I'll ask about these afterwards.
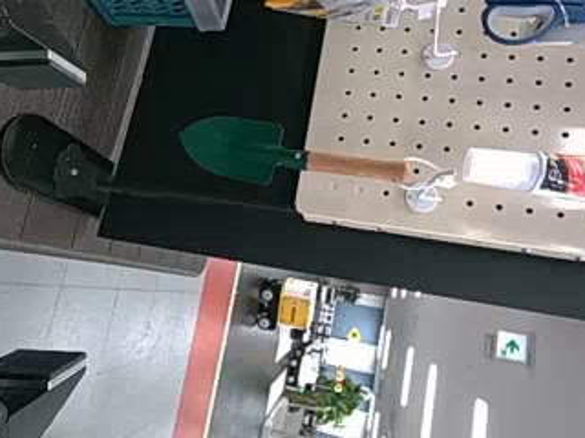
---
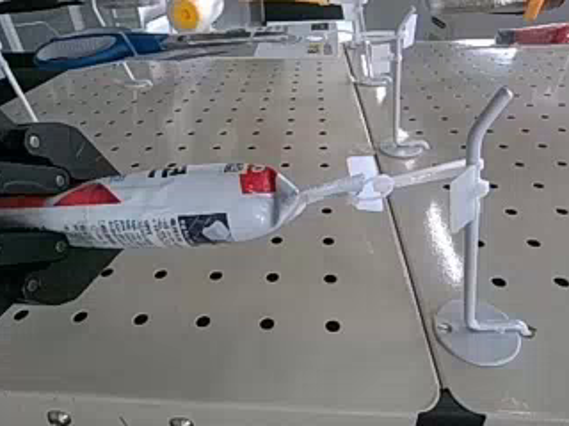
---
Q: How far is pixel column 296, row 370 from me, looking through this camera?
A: Maybe 19.2 centimeters.
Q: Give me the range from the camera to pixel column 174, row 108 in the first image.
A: 55.4 centimeters.
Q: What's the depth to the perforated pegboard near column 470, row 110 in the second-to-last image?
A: Close to 46.4 centimeters.
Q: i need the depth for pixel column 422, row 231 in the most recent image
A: Roughly 27.7 centimeters.
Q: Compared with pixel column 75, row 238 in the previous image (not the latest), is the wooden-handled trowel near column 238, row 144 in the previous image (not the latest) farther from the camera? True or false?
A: false
